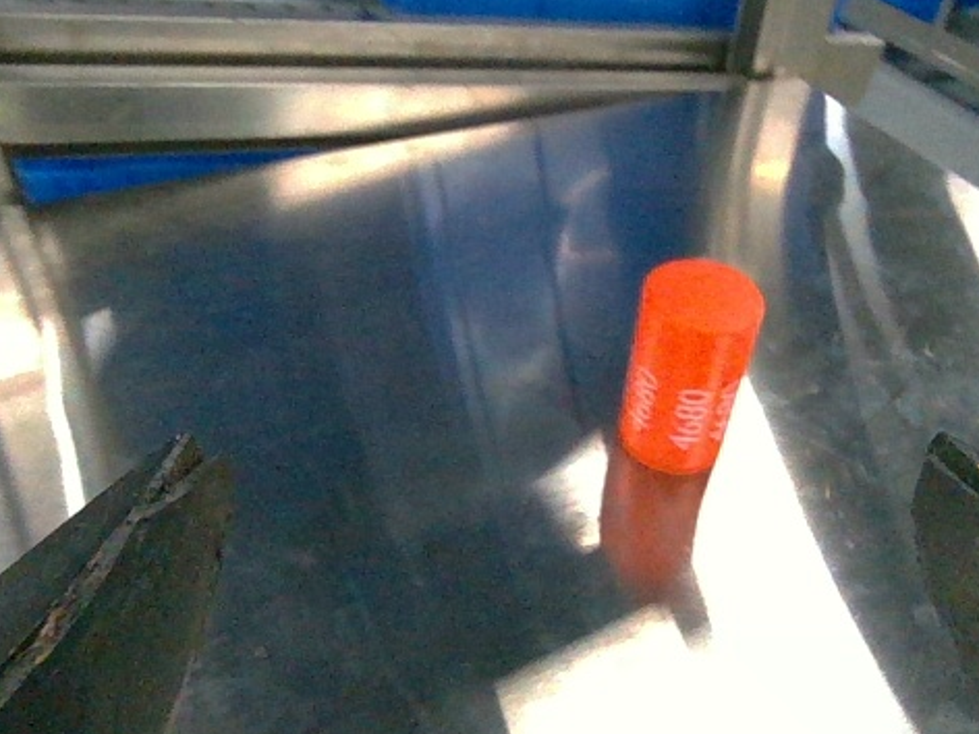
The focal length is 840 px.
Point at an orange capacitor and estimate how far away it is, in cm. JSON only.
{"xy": [704, 309], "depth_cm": 32.1}
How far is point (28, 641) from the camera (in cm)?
6.7
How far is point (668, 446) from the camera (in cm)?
35.4
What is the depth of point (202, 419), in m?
0.39
